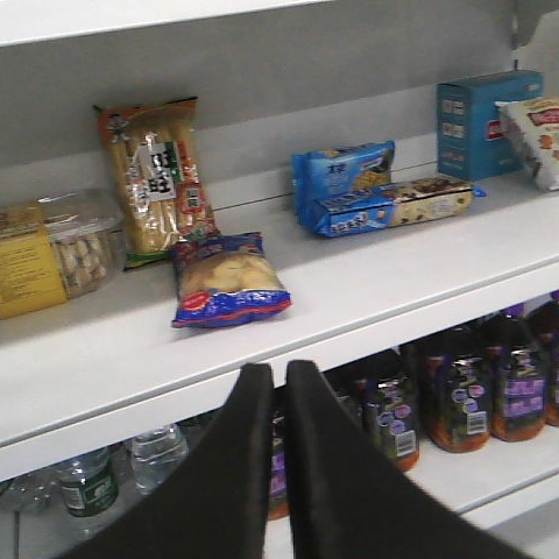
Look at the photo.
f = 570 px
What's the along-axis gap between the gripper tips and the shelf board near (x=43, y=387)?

33.2 centimetres.

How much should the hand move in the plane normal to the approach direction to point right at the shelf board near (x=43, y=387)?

Left 19.8 centimetres; down 21.4 centimetres.

